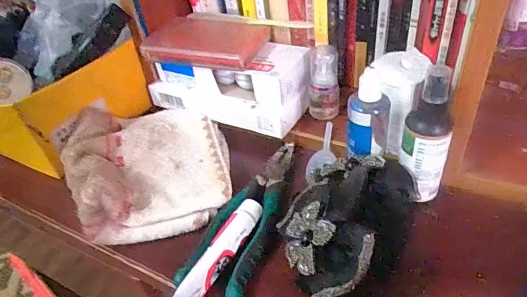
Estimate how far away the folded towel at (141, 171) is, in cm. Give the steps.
Endpoints: (63, 171), (229, 171)
Physical span ≈ 18.2 cm
Span in pixels = 229 - 63 = 166 px
Focal length ≈ 390 px
Depth = focal length · physical span / span in pixels = 390 · 18.2 / 166 = 42.8 cm
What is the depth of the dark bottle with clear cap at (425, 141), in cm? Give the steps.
Endpoints: (440, 64), (415, 200)
Physical span ≈ 11.8 cm
Span in pixels = √((440 - 415)² + (200 - 64)²) = 138 px
Depth = focal length · physical span / span in pixels = 390 · 11.8 / 138 = 33.3 cm
